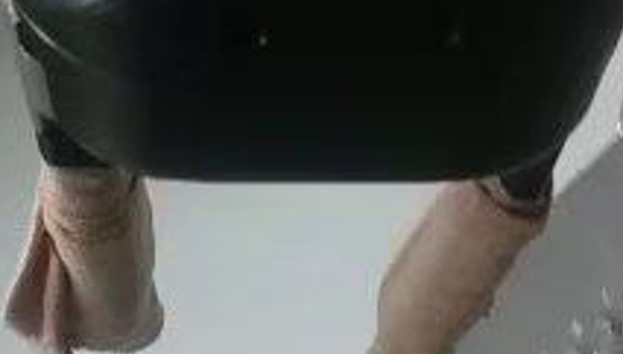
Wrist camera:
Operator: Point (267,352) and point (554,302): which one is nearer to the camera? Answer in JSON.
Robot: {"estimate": "point (554,302)"}
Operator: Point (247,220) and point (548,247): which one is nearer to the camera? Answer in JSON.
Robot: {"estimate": "point (548,247)"}
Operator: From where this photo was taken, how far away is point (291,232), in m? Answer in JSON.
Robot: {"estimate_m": 1.41}
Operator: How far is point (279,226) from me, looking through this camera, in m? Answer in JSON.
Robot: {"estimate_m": 1.43}
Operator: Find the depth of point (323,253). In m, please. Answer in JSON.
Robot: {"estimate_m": 1.38}
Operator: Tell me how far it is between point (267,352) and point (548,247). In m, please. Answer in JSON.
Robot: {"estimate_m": 0.92}
